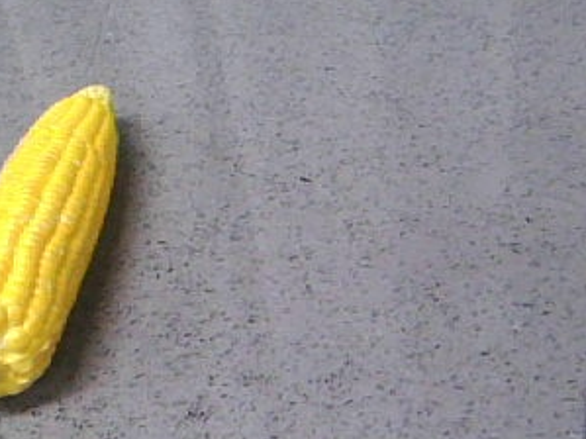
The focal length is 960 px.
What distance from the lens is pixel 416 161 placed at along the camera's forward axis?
43.9 centimetres

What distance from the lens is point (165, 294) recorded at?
1.273 feet

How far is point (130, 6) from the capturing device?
0.591 metres

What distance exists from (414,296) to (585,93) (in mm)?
160

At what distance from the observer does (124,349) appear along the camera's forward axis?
1.205 ft

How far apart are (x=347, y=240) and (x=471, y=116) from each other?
0.103 metres

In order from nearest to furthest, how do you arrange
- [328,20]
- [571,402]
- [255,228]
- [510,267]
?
[571,402] → [510,267] → [255,228] → [328,20]

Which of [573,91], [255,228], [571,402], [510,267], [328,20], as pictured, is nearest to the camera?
[571,402]

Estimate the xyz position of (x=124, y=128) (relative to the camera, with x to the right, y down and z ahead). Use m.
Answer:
(-0.086, -0.046, 0.486)

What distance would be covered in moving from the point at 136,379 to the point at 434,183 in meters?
0.157

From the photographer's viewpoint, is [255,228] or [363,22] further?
[363,22]

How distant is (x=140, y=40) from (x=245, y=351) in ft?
0.850

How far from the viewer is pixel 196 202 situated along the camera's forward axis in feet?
1.416

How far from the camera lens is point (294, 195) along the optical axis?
0.429 metres

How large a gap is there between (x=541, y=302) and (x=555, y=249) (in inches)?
1.20

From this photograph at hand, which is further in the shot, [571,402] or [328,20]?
[328,20]

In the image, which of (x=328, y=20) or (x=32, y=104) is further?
(x=328, y=20)

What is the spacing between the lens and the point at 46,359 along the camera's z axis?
0.343 meters

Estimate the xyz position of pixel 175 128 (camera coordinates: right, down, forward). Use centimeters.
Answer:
(-5.9, -4.6, 48.1)

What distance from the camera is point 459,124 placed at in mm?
456

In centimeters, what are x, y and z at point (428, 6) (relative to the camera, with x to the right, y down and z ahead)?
(7.8, -12.2, 55.0)

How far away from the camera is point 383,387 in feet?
1.120

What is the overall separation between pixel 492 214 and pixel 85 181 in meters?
0.169
